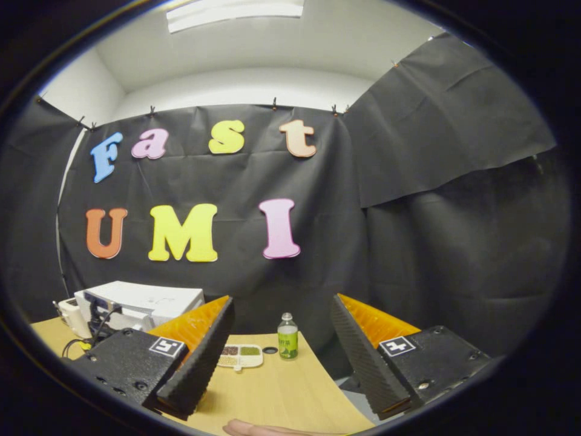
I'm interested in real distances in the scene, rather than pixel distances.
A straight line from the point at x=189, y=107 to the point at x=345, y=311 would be 53.5 in long.
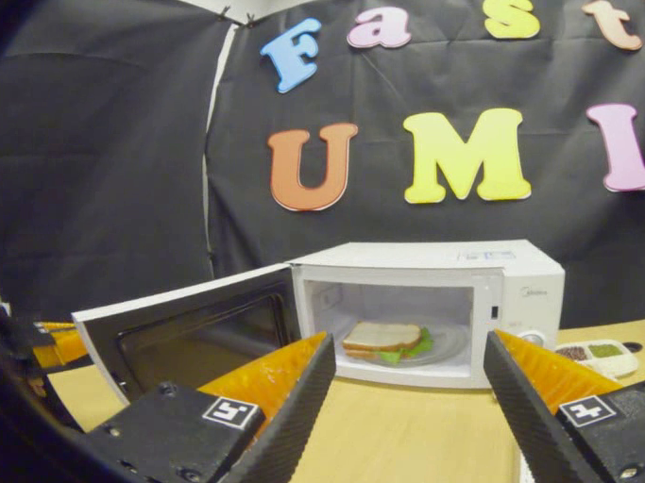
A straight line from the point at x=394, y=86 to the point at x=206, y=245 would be 35.3 in long.
